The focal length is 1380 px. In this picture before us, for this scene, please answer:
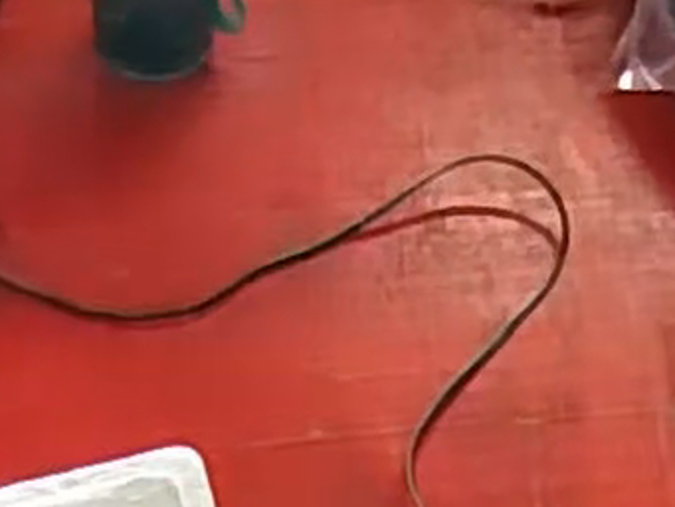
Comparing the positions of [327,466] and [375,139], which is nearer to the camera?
[327,466]

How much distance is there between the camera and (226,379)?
2.309ft

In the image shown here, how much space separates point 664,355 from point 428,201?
0.150m

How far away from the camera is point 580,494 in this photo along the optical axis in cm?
67.7

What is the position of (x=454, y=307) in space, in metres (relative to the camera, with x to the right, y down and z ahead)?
(0.061, 0.028, 0.728)

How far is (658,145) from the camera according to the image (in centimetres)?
77.7

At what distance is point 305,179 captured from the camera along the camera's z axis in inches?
30.40

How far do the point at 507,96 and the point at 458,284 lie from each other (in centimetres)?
12.9

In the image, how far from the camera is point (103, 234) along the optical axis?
2.441ft

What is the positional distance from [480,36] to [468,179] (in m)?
0.103

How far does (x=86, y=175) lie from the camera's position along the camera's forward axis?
76.2 cm

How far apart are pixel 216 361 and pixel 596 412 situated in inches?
7.58

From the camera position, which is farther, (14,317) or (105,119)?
(105,119)

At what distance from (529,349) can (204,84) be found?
246 mm

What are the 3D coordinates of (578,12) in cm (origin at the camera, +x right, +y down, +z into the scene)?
(14.8, -14.8, 85.1)

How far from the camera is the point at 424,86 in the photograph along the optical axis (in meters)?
0.804

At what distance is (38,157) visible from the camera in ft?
2.504

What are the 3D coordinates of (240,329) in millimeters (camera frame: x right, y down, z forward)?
(-51, 40, 721)

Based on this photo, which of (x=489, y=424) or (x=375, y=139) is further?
(x=375, y=139)

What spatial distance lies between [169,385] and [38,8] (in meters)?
0.258

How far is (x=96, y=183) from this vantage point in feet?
2.495
